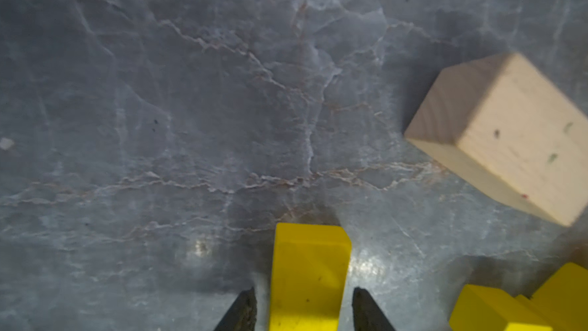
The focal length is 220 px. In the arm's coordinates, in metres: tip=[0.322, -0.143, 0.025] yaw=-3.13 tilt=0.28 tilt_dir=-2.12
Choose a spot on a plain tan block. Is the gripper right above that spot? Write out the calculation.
Plain tan block: pixel (508, 136)
Going straight down, the gripper lands at: (299, 303)
Offset right in the image ≈ 0.062 m
Offset up in the image ≈ 0.066 m
Image right, in the arm's axes = (cos(yaw), sin(yaw)) = (cos(-3.13), sin(-3.13)) = (-1.000, -0.012)
Image up, in the arm's axes = (-sin(yaw), cos(yaw)) = (0.012, -1.000)
Move = offset right × image right + offset up × image up = 0.062 × (-1.000, -0.012) + 0.066 × (0.012, -1.000) = (-0.061, -0.067) m
Goal = tip + move = (0.322, -0.143) + (-0.061, -0.067) = (0.261, -0.210) m
Distance to move = √((-0.061)² + (-0.067)²) = 0.091 m
Lined up (within 0.02 m)? 0.091 ≥ 0.02, so no
